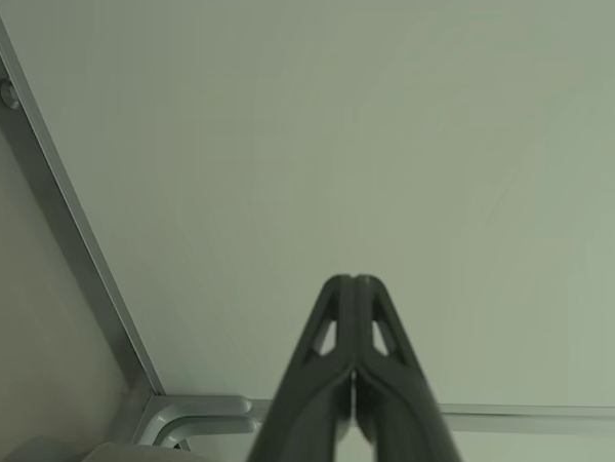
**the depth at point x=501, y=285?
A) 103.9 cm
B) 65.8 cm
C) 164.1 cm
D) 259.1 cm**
B

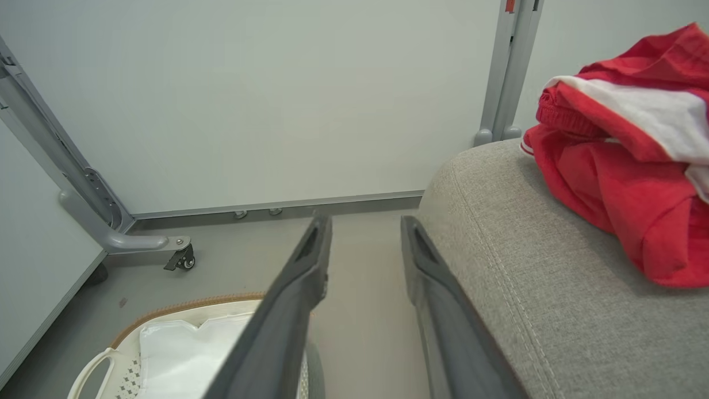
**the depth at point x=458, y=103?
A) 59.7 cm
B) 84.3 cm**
A

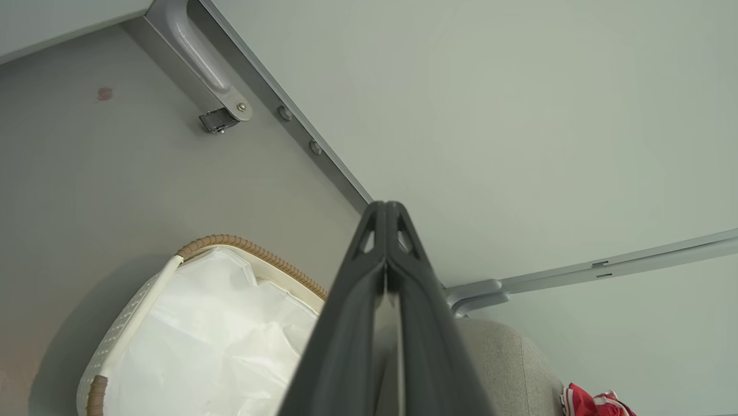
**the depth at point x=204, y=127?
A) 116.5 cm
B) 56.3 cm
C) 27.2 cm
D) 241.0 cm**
B

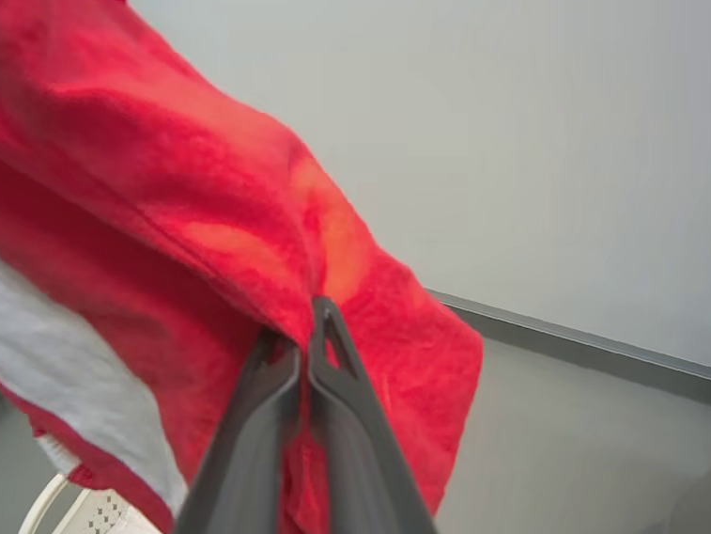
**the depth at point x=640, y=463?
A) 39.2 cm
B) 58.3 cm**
B

